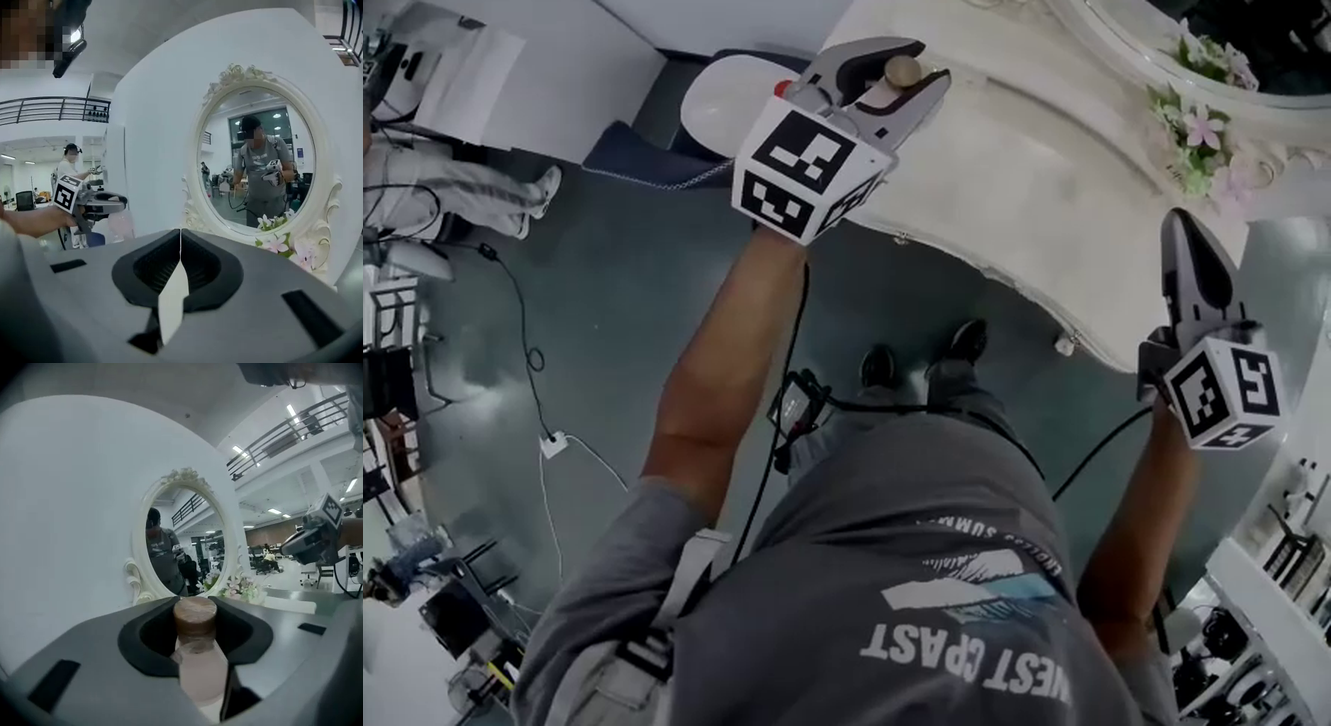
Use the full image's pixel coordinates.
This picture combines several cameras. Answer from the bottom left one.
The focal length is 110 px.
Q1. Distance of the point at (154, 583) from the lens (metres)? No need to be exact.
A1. About 0.39 metres.

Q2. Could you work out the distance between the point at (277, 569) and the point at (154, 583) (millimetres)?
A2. About 5101 millimetres.

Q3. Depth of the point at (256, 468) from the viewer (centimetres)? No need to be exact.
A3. About 188 centimetres.

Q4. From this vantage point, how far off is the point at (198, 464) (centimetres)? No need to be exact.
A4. About 59 centimetres.

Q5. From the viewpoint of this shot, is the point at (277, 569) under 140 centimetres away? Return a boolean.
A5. False

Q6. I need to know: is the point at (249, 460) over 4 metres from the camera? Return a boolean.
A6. False

